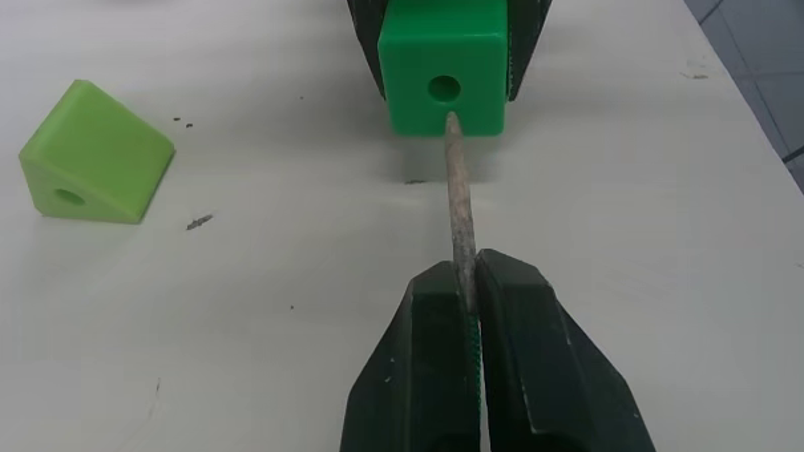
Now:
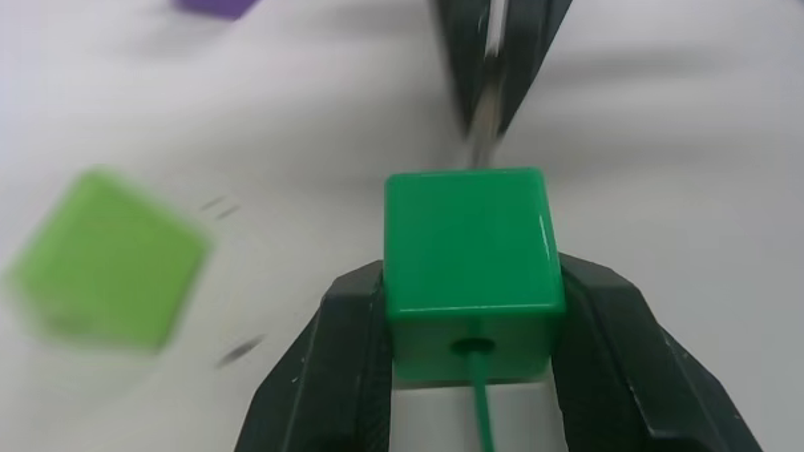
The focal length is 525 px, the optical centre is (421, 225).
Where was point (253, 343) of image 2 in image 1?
[208, 217]
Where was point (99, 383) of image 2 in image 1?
[90, 246]
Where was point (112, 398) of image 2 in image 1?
[101, 256]
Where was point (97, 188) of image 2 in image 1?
[87, 96]
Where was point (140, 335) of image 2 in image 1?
[122, 209]
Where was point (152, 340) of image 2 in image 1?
[131, 214]
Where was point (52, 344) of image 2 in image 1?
[51, 221]
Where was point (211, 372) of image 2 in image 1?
[177, 237]
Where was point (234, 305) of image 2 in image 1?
[194, 192]
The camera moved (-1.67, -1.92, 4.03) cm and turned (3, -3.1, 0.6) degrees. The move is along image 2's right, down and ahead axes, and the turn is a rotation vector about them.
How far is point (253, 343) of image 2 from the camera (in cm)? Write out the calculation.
Same point in image 1: (208, 217)
Lens distortion: small
Corrected for the turn = (208, 217) rotated by (-3, 3.1, -0.6) degrees = (240, 246)
Disparity in y = 246 - 343 = -97 px
Pixels from centre = 246 - 225 = 21 px
Depth = (focal length * move down - pixels from centre * move ahead) / disparity = (525 * (-1.92) - 21 * 4.03) / (-97) = (-1008 - 84.63) / (-97) = -1092.63 / (-97) = 11.3 cm
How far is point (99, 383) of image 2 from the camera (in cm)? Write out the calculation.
Same point in image 1: (90, 246)
Lens distortion: small
Corrected for the turn = (90, 246) rotated by (-3, 3.1, -0.6) degrees = (128, 276)
Disparity in y = 276 - 383 = -107 px
Pixels from centre = 276 - 225 = 51 px
Depth = (focal length * move down - pixels from centre * move ahead) / disparity = (525 * (-1.92) - 51 * 4.03) / (-107) = (-1008 - 205.53) / (-107) = -1213.53 / (-107) = 11.3 cm
